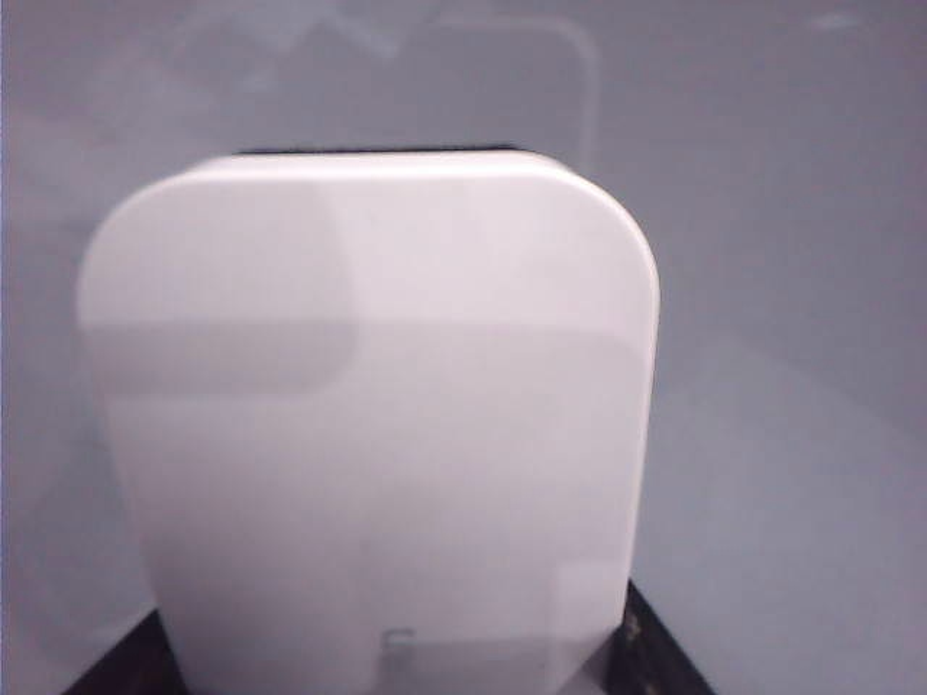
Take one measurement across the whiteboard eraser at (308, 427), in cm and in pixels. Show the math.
Physical size ≈ 6.2 cm
Endpoints: (109, 435), (648, 414)
Size in pixels = √((648 - 109)² + (435 - 414)²) = 539 px
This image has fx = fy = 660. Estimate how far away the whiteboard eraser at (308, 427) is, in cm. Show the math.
Depth = focal length × physical size / size in pixels = 660 × 6.2 / 539 = 7.6 cm
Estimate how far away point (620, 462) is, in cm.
8.1
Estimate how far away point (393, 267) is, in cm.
7.0
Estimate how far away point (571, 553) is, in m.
0.085
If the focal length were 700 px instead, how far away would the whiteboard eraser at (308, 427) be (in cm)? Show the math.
Depth = focal length × physical size / size in pixels = 700 × 6.2 / 539 = 8.1 cm
